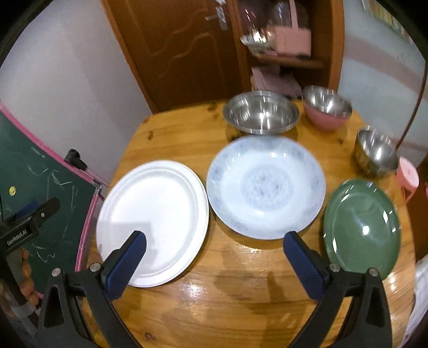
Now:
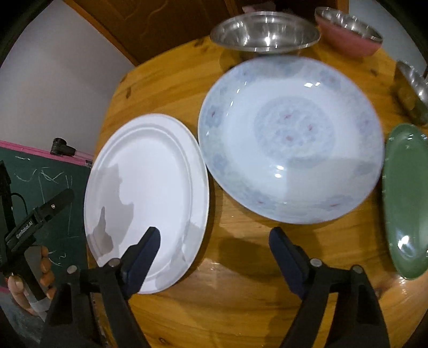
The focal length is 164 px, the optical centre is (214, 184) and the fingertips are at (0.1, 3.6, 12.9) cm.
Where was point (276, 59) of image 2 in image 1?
[264, 137]
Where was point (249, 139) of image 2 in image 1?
[237, 190]
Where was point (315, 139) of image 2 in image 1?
[278, 194]
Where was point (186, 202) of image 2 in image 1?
[190, 225]
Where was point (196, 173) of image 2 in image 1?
[201, 207]
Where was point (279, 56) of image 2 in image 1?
[265, 135]
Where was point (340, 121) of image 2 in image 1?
[298, 182]
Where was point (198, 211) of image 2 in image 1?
[199, 231]
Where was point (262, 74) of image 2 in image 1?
[252, 147]
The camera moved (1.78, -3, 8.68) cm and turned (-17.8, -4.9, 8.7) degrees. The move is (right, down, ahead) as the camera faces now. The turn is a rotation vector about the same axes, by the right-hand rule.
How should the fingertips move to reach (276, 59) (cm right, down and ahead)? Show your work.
Match in image 1: (264, 137)
Lens distortion: too large to triangulate
Depth by eye ~ 13.7 cm
Right of the camera ~ 7.2 cm
Down from the camera ~ -14.4 cm
From the fingertips = (right, down, depth) - fingertips = (7.2, -14.4, 13.7) - (0.1, 3.6, 12.9) = (7.1, -18.0, 0.8) cm
Between the fingers? no
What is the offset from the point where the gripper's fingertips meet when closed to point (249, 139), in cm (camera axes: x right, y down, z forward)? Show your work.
Match in image 1: (237, 190)
Lens distortion: small
With the camera's turn undone = (237, 190) rotated by (17.8, 4.9, -8.7) degrees = (249, 133)
Disparity in y = 133 - 139 = -6 px, too small to triangulate
Depth by eye ~ 15.2 cm
Right of the camera ~ 3.4 cm
Down from the camera ~ -4.4 cm
From the fingertips = (right, down, depth) - fingertips = (3.4, -4.4, 15.2) - (0.1, 3.6, 12.9) = (3.3, -8.0, 2.3) cm
Between the fingers? no
